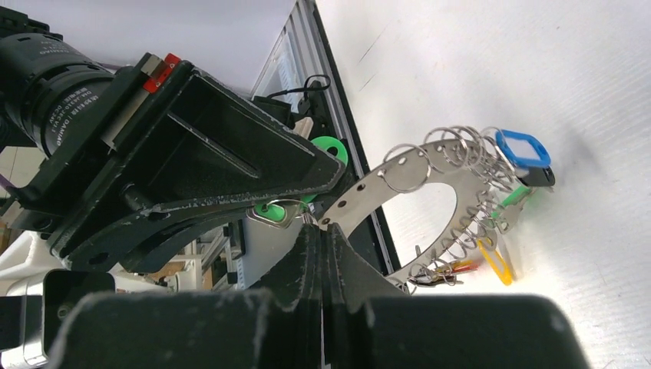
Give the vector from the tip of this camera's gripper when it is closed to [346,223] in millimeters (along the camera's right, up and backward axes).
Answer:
(13, -2, -7)

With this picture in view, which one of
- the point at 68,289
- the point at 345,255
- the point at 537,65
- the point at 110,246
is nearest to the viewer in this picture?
the point at 345,255

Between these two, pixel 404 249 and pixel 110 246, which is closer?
pixel 110 246

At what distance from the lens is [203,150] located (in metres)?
0.151

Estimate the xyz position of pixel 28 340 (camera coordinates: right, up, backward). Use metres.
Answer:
(-0.133, -0.073, -0.150)

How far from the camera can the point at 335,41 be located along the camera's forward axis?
524 millimetres

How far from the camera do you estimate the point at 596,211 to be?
22.5cm

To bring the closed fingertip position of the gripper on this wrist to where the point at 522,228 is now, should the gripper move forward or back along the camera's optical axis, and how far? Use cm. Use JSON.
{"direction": "forward", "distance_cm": 11.5}

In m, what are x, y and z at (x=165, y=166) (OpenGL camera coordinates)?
(-0.073, 0.007, -0.155)

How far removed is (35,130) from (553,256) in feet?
1.109

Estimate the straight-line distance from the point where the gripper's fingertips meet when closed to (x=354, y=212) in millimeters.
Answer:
18

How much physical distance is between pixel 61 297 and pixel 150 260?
47 mm

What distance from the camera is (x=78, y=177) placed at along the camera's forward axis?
0.145 m

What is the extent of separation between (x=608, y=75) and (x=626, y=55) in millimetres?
14

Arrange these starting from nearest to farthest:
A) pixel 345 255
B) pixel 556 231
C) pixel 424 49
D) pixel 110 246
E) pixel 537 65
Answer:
pixel 345 255, pixel 110 246, pixel 556 231, pixel 537 65, pixel 424 49

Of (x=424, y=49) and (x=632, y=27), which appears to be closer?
(x=632, y=27)

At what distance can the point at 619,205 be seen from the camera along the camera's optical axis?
0.215 metres

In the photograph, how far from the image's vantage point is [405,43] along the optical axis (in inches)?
15.50

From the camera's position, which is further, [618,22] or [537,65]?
[537,65]

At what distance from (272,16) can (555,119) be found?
1.958 ft

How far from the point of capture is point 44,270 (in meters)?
0.158

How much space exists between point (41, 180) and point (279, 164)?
9.9 cm

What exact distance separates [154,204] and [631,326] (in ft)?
0.945

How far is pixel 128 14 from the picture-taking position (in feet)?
2.063

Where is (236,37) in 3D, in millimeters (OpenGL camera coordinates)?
(-182, 311, -711)

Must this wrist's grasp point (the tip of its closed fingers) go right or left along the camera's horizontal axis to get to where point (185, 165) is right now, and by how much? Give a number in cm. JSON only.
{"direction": "left", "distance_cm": 6.1}

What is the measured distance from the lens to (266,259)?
69.2cm
